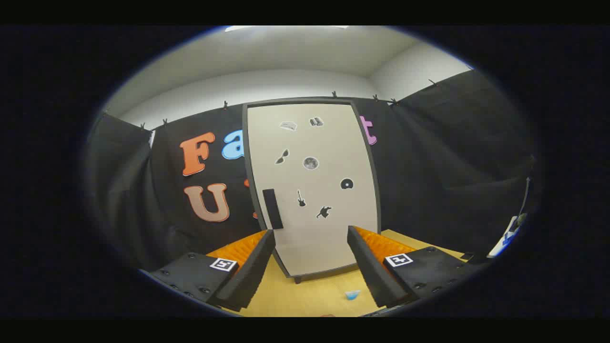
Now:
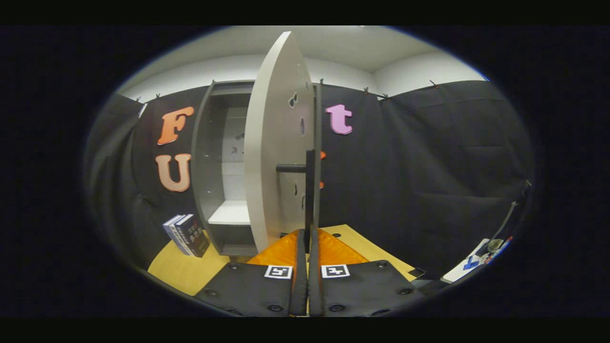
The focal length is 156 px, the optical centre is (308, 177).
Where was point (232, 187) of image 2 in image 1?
hidden
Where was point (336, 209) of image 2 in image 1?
hidden
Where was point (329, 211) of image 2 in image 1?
hidden
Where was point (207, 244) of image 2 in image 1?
hidden
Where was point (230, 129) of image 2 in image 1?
hidden
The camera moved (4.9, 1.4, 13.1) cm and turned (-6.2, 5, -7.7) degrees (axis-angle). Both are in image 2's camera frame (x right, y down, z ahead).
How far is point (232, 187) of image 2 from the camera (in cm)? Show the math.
Same point in image 1: hidden, so can't triangulate
Depth ≈ 74.2 cm
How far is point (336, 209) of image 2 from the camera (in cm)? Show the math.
Same point in image 1: hidden, so can't triangulate
Depth ≈ 108.7 cm
